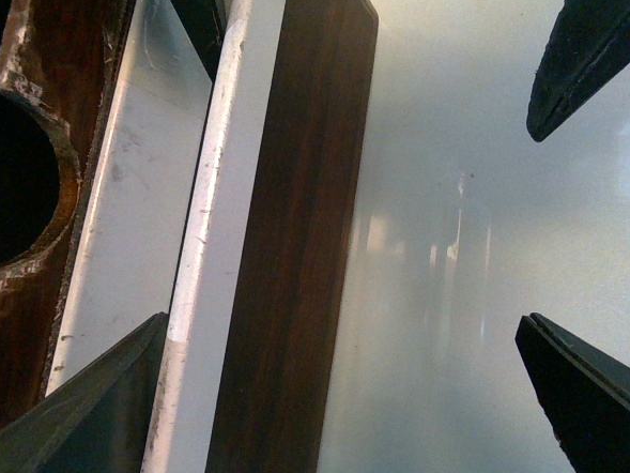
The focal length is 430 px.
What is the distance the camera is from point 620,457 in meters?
0.07

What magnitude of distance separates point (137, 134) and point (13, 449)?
0.07 meters

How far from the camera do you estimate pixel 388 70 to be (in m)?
0.28

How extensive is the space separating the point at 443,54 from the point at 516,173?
0.09 metres

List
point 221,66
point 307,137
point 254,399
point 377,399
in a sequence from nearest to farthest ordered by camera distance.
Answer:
point 221,66
point 254,399
point 307,137
point 377,399

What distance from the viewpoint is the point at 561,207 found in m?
0.21

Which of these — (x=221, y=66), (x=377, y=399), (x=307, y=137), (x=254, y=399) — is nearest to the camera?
(x=221, y=66)

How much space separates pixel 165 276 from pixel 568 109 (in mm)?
109

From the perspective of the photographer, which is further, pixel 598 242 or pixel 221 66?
pixel 598 242

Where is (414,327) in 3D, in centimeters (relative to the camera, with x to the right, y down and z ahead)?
(5.4, 5.0, 23.4)

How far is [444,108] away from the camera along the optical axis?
25.3 cm

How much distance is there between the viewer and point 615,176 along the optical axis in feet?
0.66

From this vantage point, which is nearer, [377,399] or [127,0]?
[127,0]

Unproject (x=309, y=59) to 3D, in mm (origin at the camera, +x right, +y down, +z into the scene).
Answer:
(-2, -77, 185)

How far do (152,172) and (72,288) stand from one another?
0.03 meters

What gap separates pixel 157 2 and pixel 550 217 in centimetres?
19.4

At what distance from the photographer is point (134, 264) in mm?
106

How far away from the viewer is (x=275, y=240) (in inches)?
6.58

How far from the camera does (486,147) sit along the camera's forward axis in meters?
0.23

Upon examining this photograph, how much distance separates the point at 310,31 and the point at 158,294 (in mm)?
133

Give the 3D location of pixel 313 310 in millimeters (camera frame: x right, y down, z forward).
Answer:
(-1, 35, 202)

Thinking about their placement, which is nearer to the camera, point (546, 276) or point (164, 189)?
point (164, 189)

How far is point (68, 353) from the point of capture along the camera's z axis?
9.5 cm
